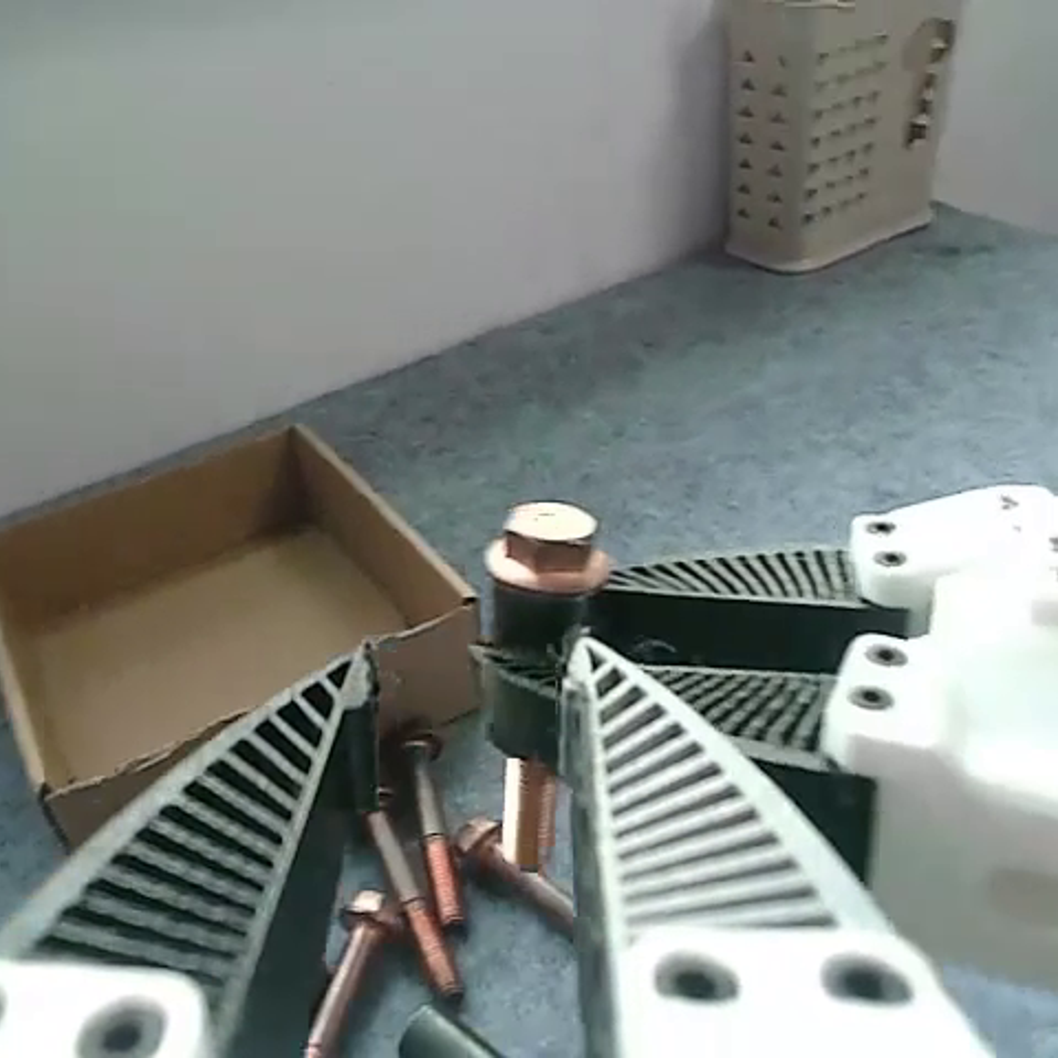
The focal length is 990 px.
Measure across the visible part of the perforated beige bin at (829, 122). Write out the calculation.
Actual size: about 14.2 cm
Edge pixels: (728, 136), (940, 136)
Size in pixels = 940 - 728 = 212 px
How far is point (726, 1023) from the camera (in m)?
0.07
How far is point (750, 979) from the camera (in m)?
0.07
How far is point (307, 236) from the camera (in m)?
0.52
